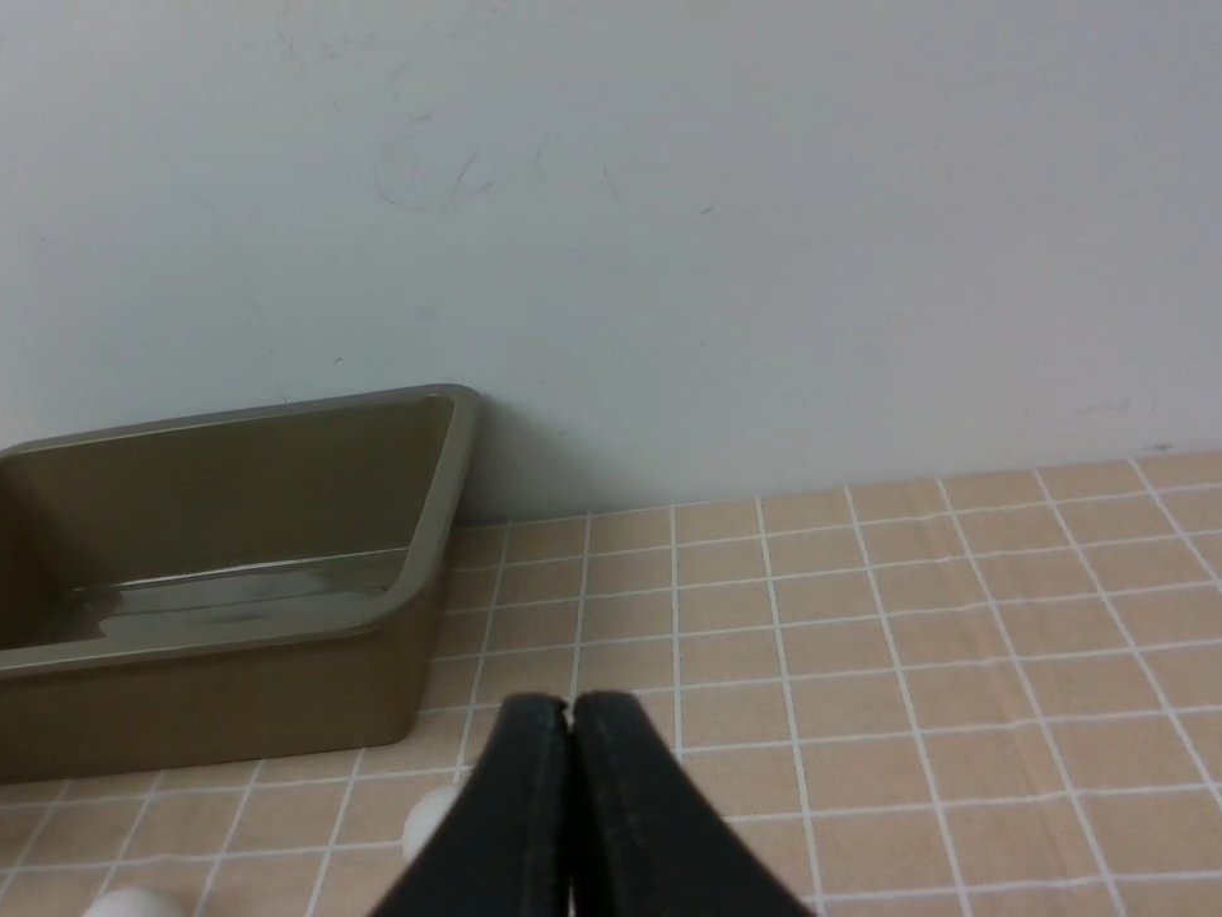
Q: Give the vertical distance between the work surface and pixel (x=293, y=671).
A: Roughly 61 mm.
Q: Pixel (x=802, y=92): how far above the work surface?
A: Roughly 215 mm.
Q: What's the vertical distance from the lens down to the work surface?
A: Roughly 339 mm.
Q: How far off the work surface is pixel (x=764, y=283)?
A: Roughly 123 mm.
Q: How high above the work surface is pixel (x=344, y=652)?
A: Roughly 69 mm.
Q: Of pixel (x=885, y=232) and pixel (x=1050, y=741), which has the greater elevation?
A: Pixel (x=885, y=232).
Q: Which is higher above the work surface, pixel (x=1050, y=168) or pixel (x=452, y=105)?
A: Pixel (x=452, y=105).
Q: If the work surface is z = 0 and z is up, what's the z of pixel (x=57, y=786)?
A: Roughly 0 mm.
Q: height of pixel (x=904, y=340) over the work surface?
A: Roughly 82 mm.
